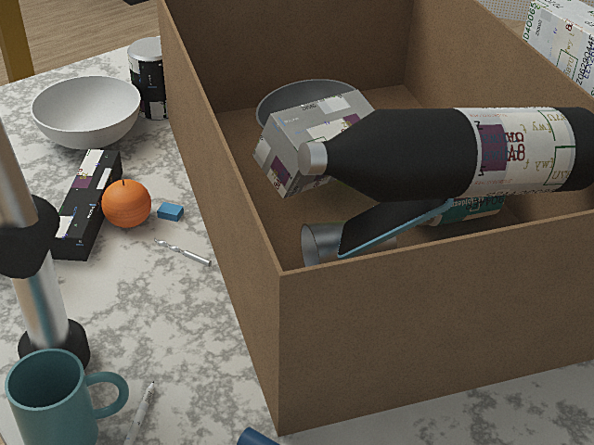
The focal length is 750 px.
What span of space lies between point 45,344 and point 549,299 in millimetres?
499

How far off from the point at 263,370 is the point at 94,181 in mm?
389

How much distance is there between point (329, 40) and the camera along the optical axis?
1.172 m

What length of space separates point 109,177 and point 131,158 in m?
0.097

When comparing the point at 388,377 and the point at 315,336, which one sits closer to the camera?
the point at 315,336

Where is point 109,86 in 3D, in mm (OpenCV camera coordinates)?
(-294, -213, 1169)

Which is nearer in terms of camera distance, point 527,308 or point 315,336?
point 315,336

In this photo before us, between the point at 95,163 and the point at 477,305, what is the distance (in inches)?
22.25

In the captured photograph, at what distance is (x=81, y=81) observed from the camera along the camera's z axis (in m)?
1.162

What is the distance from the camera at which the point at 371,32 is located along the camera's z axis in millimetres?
1187

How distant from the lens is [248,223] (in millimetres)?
688

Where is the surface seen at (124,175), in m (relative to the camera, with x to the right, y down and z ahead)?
(-0.245, -0.067, 1.064)

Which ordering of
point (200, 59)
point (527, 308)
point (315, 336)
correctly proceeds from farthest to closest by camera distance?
point (200, 59) > point (527, 308) > point (315, 336)

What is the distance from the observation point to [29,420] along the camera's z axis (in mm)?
659

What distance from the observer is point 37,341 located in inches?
29.69

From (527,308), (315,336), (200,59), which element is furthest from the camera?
(200,59)

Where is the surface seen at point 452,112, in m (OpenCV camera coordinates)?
(0.146, -0.103, 0.718)

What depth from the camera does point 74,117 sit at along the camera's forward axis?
45.75 inches

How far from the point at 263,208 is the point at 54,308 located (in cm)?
35.2

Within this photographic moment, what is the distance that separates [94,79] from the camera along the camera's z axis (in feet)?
3.822

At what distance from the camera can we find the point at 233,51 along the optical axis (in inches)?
44.55

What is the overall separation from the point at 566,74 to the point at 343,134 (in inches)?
13.32
